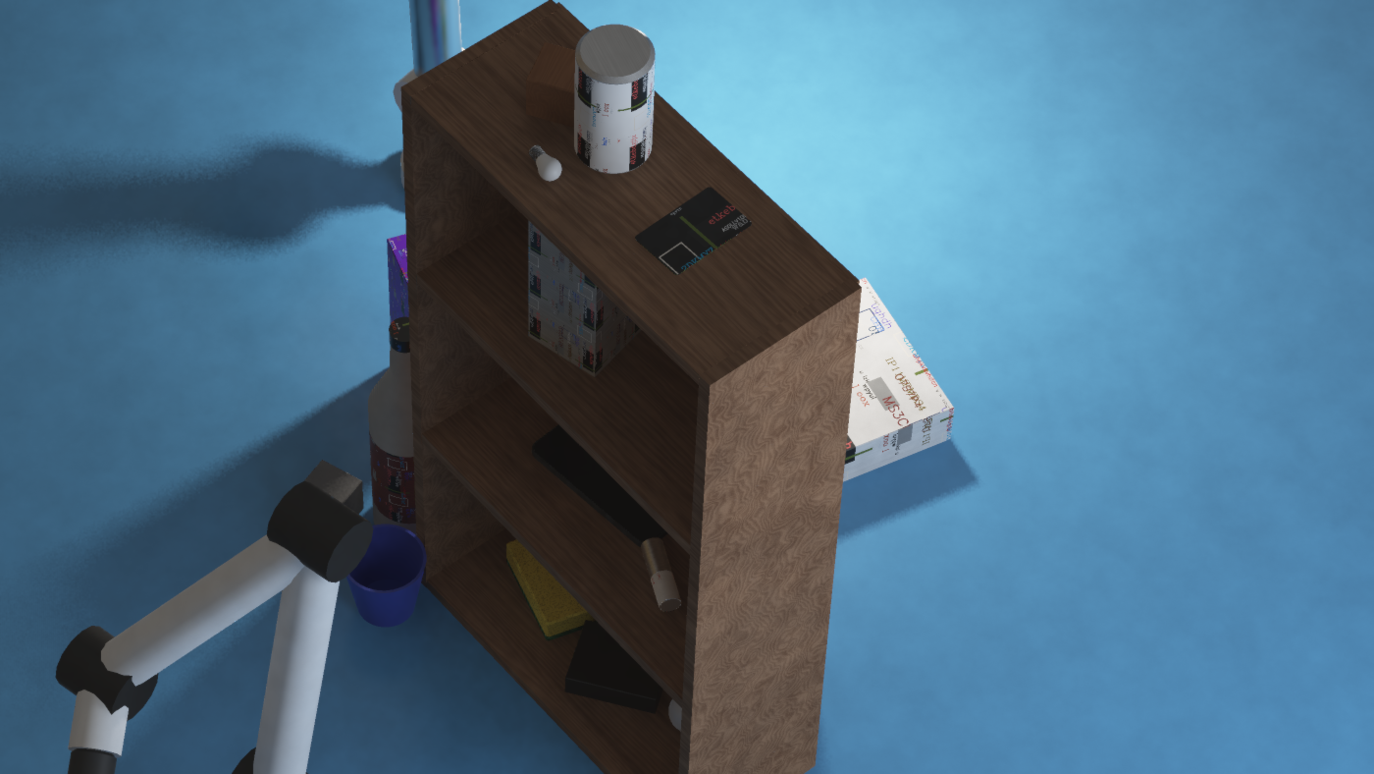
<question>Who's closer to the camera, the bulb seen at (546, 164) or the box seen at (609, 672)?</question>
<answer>bulb</answer>
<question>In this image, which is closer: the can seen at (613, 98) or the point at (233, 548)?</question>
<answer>can seen at (613, 98)</answer>
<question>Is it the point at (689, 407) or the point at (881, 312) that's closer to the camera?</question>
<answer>point at (689, 407)</answer>
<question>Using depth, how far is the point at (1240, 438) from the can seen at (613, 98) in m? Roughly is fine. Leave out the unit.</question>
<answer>1.1</answer>
